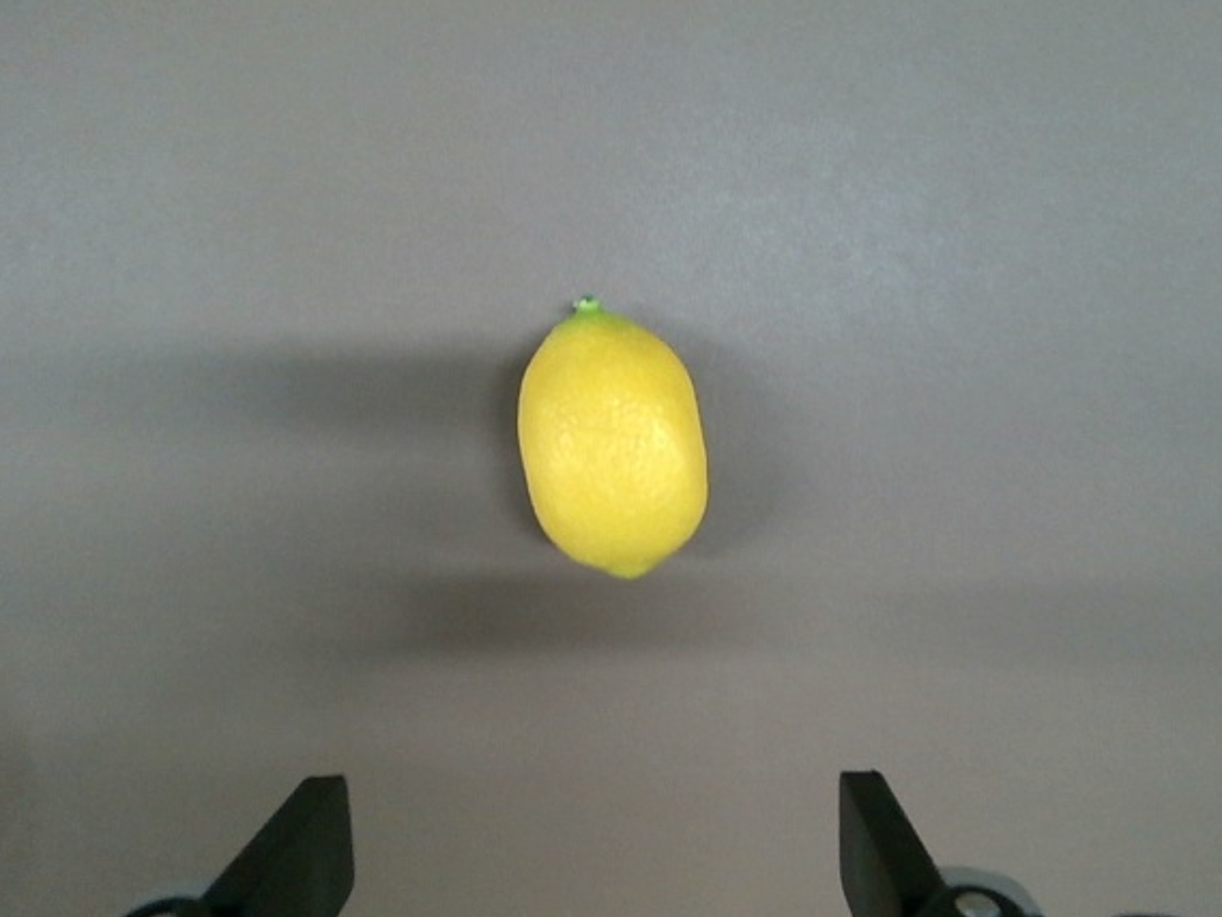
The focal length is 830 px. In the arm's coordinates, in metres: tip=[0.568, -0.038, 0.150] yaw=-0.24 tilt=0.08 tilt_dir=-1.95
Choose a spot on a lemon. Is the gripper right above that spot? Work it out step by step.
Lemon: at (611, 430)
Going straight down, the gripper lands at: (622, 561)
Gap right in the picture ≈ 0.000 m
Gap up in the picture ≈ 0.057 m
Picture right, in the arm's axes = (cos(yaw), sin(yaw)) = (cos(-0.24), sin(-0.24)) = (0.971, -0.238)
Picture up, in the arm's axes = (-sin(yaw), cos(yaw)) = (0.238, 0.971)
Move = gap right · picture right + gap up · picture up = 0.000 · (0.971, -0.238) + 0.057 · (0.238, 0.971) = (0.014, 0.055) m
Goal = tip + move = (0.568, -0.038) + (0.014, 0.055) = (0.582, 0.017) m
Length of the move = √(0.014² + 0.055²) = 0.057 m
Lined up (within 0.02 m)? 0.057 ≥ 0.02, so no
